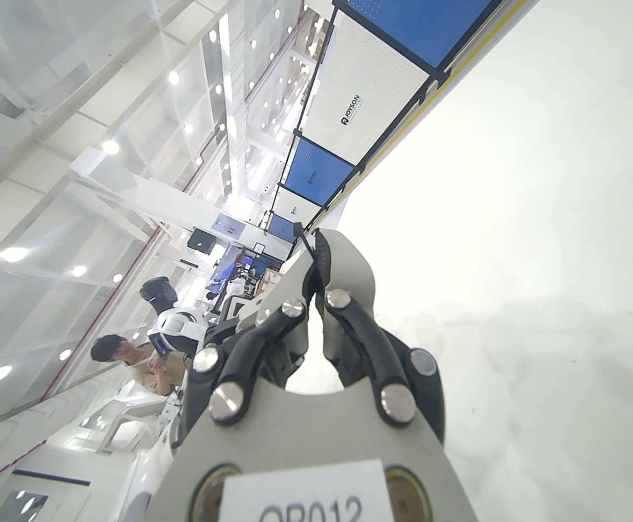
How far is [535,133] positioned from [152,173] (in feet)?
19.909

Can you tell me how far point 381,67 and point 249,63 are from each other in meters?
4.666

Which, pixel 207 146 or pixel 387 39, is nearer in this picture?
pixel 387 39

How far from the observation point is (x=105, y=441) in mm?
4430

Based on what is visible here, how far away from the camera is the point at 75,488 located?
13.022 ft

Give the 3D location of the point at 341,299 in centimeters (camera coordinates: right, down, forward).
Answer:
(0.8, 1.9, 8.5)

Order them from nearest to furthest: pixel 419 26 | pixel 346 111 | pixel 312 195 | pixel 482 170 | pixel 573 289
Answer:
pixel 573 289, pixel 482 170, pixel 419 26, pixel 346 111, pixel 312 195

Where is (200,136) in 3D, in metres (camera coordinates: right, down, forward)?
(-2.938, -2.755, 5.424)

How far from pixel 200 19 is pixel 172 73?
1094 mm

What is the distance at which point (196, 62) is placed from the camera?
4.504 meters

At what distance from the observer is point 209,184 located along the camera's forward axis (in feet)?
19.902

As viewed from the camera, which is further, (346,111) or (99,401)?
(99,401)

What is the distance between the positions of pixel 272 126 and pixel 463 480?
6.993 metres

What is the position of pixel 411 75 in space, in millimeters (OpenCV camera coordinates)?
(826, -1567, 2017)

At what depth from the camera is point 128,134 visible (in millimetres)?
4132

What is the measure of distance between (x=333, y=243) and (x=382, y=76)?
2.635m

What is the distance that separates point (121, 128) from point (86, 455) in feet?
20.863

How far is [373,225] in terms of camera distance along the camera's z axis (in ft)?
1.411

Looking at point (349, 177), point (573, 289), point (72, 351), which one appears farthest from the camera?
point (72, 351)

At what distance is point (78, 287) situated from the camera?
4385 mm

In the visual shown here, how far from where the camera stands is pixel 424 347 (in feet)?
0.655

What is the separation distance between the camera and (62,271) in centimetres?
412.3

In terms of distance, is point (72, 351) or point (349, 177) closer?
point (349, 177)
